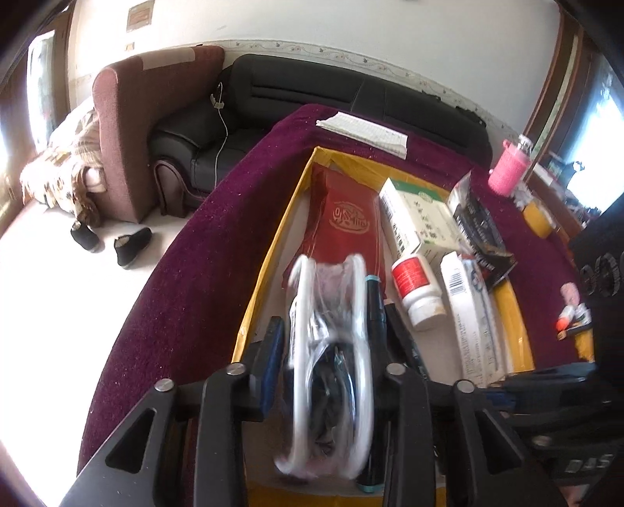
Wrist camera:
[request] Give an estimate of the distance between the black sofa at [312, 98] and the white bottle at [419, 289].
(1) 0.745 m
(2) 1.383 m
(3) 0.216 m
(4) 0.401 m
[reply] (2)
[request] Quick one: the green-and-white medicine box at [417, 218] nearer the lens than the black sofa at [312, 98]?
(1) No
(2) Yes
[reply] (2)
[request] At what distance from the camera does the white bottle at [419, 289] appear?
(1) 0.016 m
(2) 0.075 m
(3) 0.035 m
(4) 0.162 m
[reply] (4)
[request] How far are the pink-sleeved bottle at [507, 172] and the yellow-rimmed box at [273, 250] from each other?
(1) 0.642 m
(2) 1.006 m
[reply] (1)
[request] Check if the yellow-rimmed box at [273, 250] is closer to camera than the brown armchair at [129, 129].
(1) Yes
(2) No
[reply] (1)
